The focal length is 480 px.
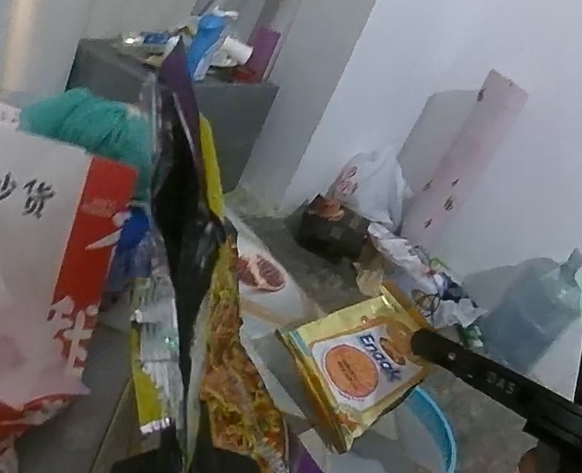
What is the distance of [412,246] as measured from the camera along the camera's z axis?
5.350 ft

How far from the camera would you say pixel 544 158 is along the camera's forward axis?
1484mm

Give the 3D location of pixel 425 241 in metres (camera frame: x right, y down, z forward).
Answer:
(0.482, 0.009, 1.676)

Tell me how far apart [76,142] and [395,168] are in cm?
150.2

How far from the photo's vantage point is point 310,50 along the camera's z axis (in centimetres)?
144.1

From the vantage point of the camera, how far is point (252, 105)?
1355mm

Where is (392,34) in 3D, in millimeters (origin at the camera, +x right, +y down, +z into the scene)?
(342, -630, 1406)

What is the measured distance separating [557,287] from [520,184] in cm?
38.2

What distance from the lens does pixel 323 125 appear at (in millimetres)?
1477

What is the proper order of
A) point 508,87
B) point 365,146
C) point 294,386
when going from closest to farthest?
1. point 294,386
2. point 508,87
3. point 365,146

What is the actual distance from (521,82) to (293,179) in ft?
2.95

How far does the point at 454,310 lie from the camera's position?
1455mm

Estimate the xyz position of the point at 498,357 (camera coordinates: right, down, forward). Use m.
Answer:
(0.699, 0.362, 1.450)

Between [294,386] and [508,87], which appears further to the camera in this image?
[508,87]

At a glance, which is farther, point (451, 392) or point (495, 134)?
point (495, 134)

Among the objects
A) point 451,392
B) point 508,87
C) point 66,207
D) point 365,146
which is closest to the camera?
point 66,207

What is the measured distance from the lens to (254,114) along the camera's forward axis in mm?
1397

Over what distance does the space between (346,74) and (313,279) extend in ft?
2.02

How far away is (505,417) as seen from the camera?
1.28 m

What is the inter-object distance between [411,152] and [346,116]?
41.7 centimetres

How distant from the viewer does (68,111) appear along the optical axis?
0.872 feet

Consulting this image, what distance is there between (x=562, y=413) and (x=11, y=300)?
28.3 centimetres

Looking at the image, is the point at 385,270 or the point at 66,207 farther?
the point at 385,270
